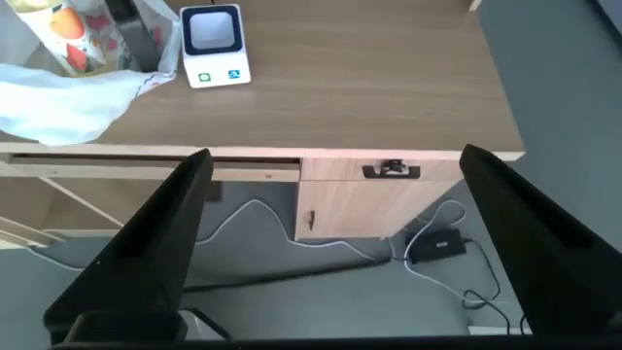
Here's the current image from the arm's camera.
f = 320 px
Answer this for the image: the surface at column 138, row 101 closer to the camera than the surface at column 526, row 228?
no
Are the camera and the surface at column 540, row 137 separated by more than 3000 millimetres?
no
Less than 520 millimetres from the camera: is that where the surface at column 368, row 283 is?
no
